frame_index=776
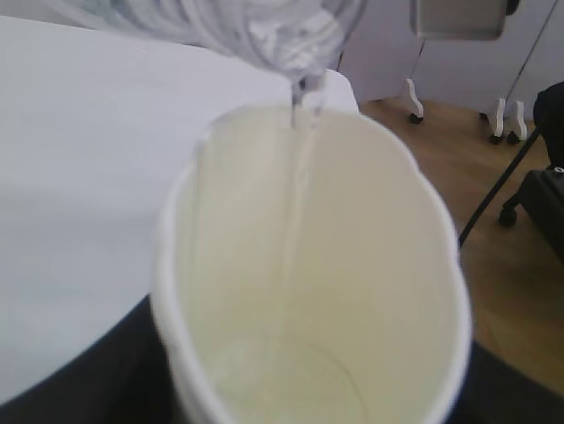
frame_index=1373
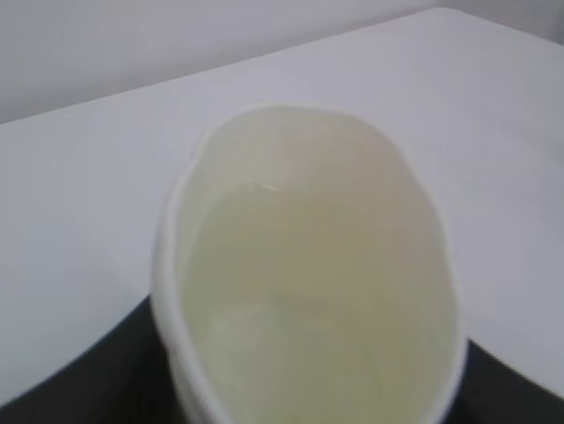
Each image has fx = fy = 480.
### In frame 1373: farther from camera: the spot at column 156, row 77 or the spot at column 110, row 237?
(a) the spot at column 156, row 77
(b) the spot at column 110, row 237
(a)

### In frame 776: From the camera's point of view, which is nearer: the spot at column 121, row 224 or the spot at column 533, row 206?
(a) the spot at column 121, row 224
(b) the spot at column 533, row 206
(a)

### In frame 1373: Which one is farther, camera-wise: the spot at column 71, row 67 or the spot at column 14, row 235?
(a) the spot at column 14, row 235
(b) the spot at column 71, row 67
(b)

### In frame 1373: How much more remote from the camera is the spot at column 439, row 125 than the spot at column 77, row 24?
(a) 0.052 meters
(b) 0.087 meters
(b)

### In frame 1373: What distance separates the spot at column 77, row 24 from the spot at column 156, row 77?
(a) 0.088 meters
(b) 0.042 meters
(a)

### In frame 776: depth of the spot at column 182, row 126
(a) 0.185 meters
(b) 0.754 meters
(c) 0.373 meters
(c)

